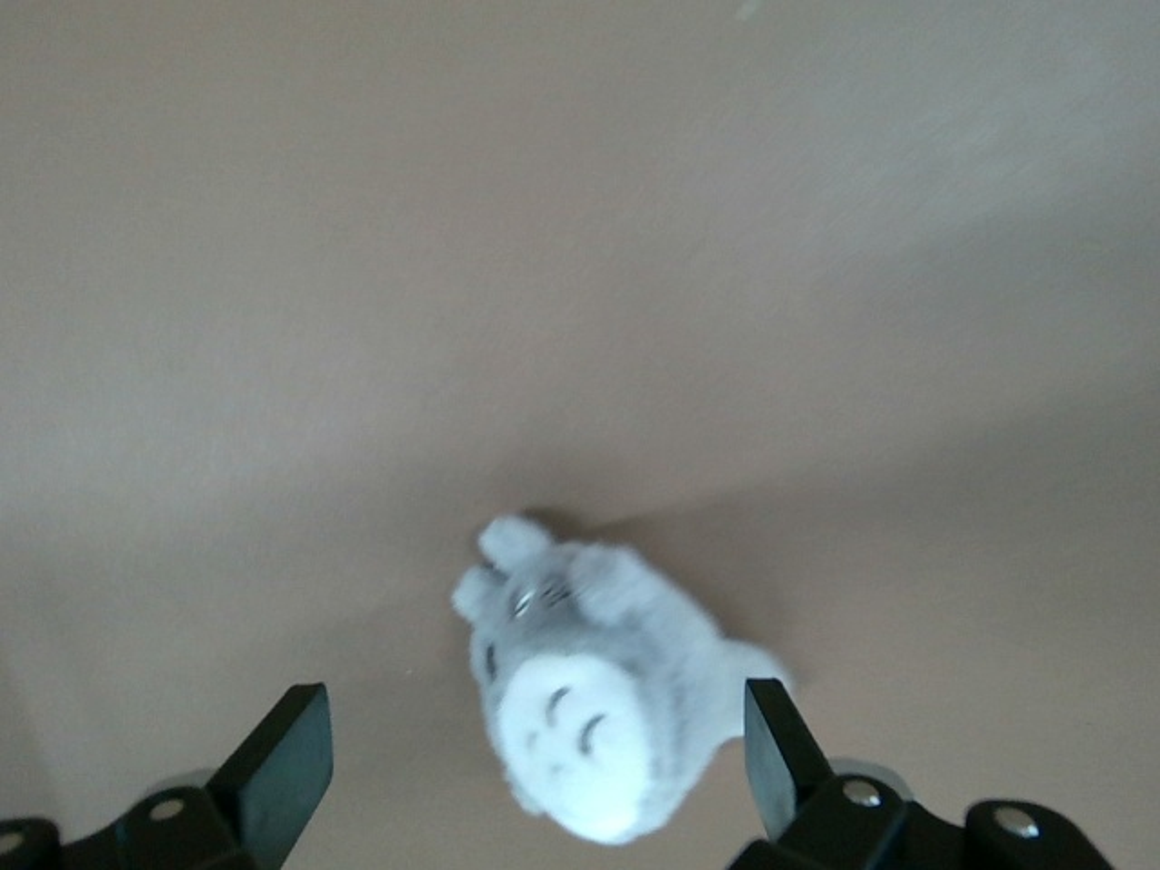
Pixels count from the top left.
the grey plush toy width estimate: 0.11 m
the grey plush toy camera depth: 0.21 m
